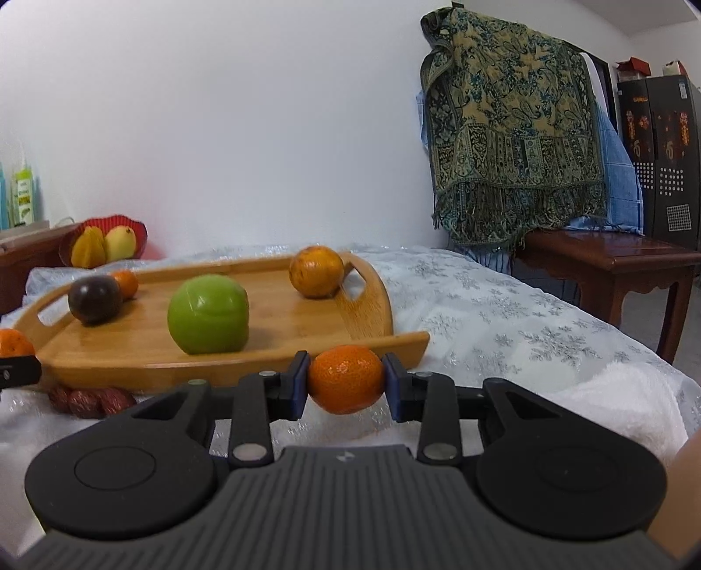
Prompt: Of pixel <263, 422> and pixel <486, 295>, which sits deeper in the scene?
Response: Pixel <486, 295>.

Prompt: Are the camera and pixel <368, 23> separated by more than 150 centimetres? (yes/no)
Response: No.

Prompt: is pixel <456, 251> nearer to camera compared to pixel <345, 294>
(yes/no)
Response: No.

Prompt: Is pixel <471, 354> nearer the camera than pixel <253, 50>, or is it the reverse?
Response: Pixel <471, 354>.

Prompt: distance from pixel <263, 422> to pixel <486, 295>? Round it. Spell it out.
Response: Thirty-two centimetres.

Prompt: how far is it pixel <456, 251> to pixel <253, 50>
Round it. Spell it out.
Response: Sixty-seven centimetres.

